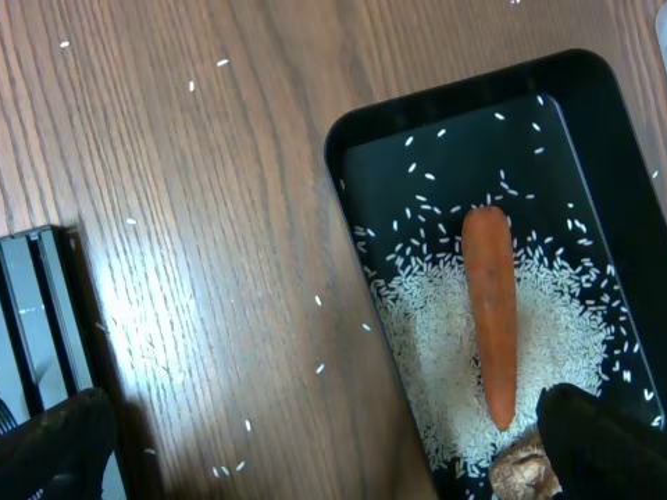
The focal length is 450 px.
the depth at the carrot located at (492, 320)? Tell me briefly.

About 26.1 centimetres.

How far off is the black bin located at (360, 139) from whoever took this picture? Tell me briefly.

Maybe 27.4 centimetres.

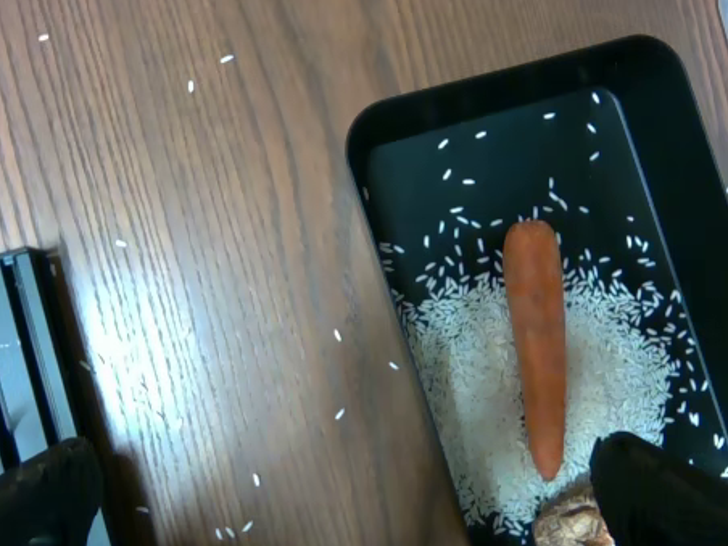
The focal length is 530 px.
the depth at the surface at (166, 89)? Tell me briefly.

About 26.5 centimetres.

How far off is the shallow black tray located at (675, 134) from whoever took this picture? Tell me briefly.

Maybe 28.3 centimetres.

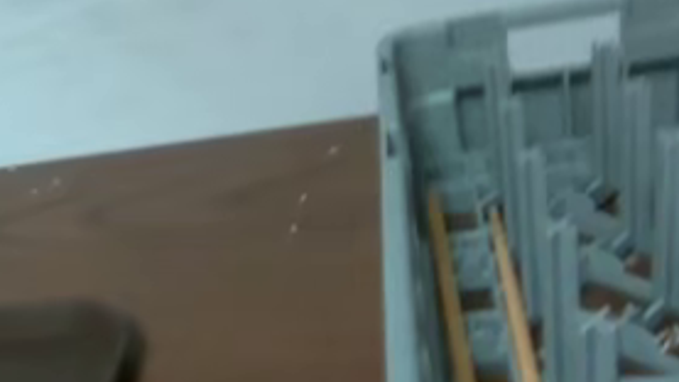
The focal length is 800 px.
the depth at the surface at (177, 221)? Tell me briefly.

About 52.8 centimetres.

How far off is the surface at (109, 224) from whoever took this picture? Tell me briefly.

Maybe 53.8 centimetres.

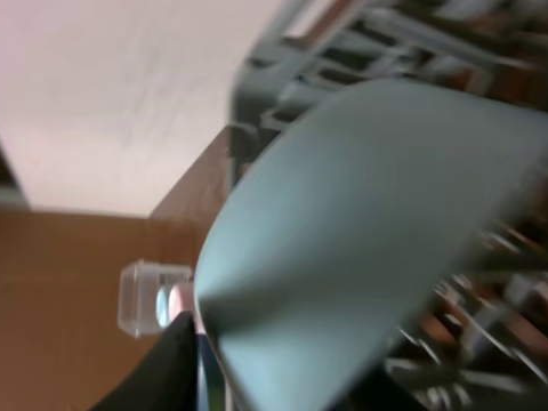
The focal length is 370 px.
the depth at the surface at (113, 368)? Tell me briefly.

About 113.3 centimetres.

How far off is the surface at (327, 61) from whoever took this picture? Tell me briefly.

Maybe 27.0 centimetres.

